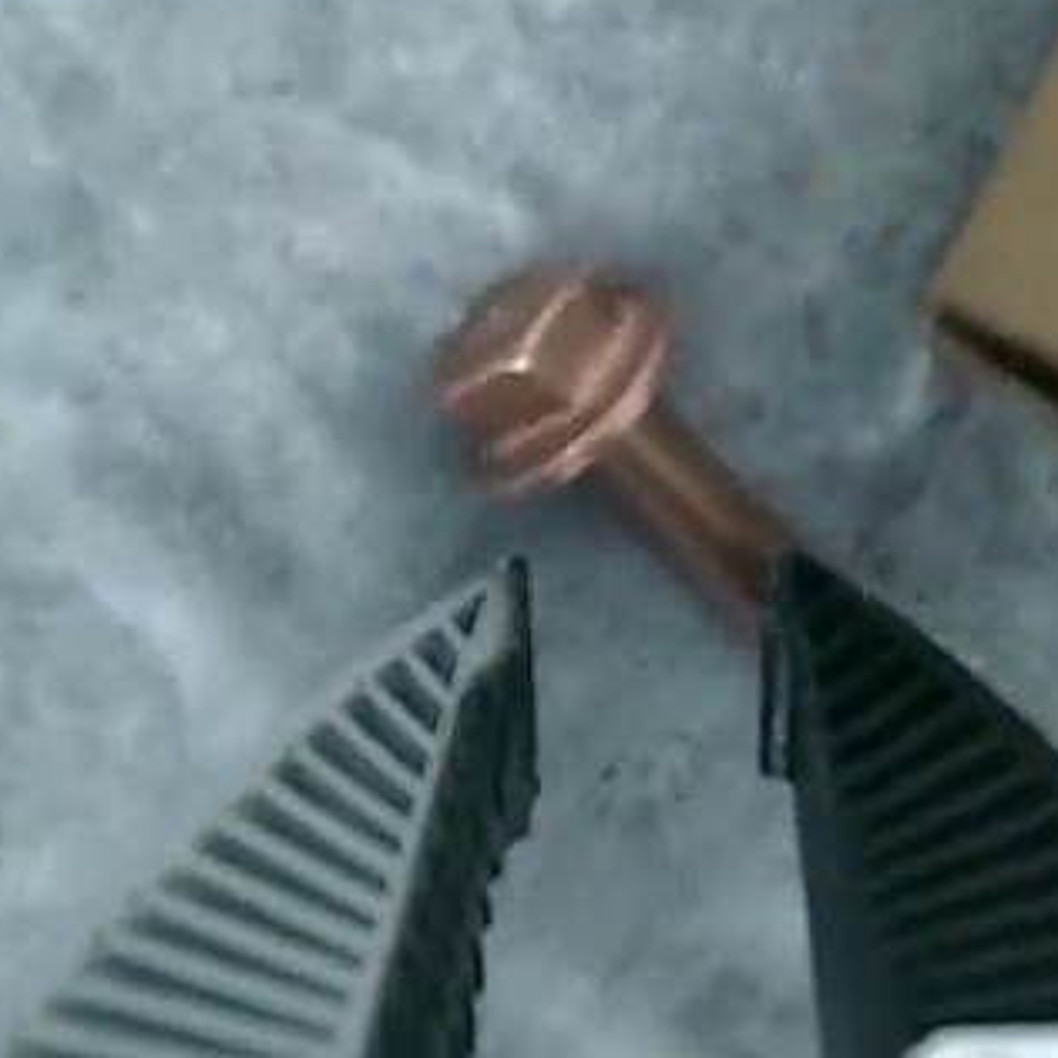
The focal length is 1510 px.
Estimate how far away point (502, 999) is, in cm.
14.3
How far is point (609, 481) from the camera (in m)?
0.13
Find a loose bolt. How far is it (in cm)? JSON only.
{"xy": [562, 384], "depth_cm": 12.2}
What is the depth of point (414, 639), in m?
0.11
